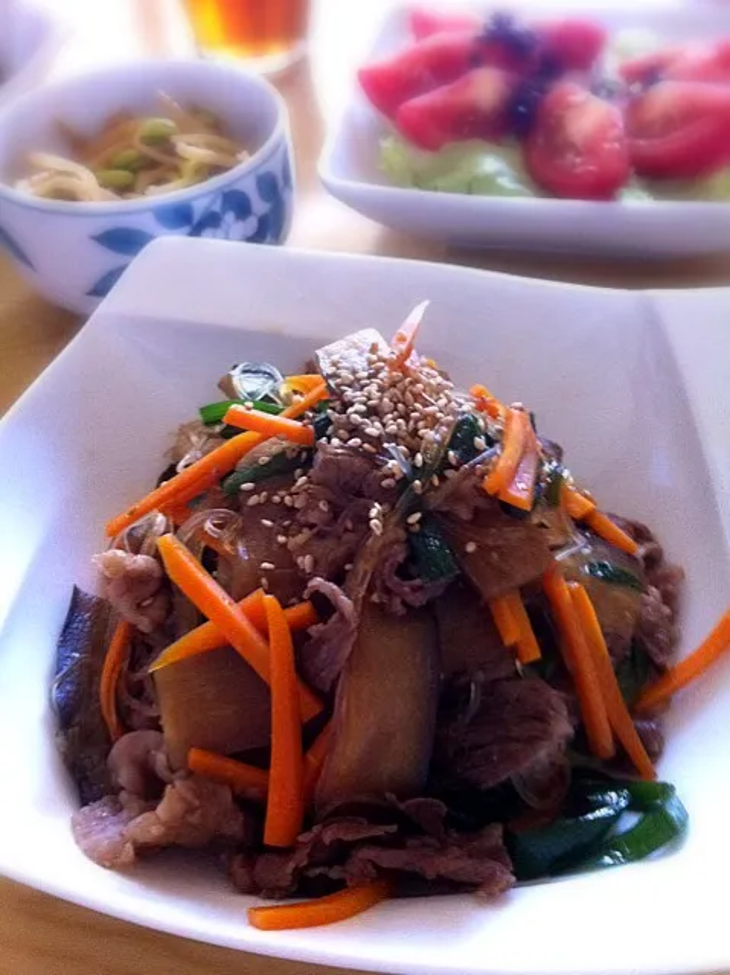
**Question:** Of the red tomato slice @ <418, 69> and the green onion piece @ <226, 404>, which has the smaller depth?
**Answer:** The green onion piece is closest.

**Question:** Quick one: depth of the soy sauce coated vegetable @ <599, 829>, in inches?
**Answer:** About 12.0 inches.

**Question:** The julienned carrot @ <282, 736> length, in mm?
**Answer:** around 52 millimetres

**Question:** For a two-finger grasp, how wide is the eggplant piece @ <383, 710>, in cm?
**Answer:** Roughly 2.1 centimetres.

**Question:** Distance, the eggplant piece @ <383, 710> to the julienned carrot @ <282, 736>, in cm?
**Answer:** Just about 2.2 centimetres.

